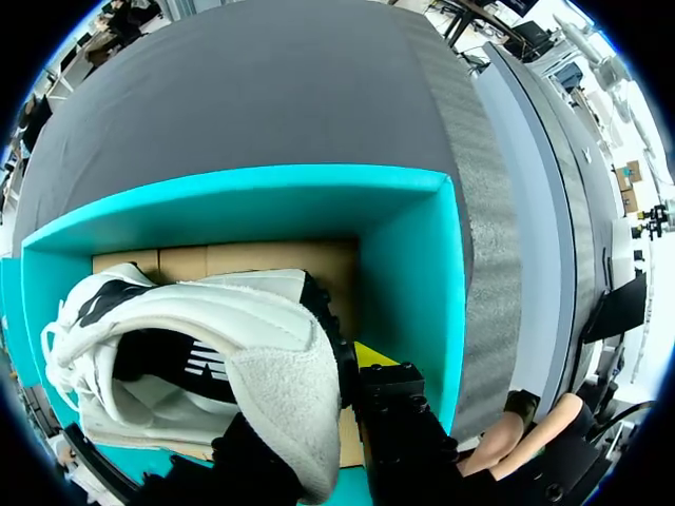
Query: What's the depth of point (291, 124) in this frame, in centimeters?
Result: 21.3 cm.
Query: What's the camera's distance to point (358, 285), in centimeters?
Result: 20.6 cm.
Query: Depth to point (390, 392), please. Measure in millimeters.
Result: 73 mm.
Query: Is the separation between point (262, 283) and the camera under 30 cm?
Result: Yes.
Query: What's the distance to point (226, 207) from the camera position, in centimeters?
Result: 8.5 cm.
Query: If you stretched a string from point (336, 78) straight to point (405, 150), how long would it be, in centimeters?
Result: 13.9 cm.
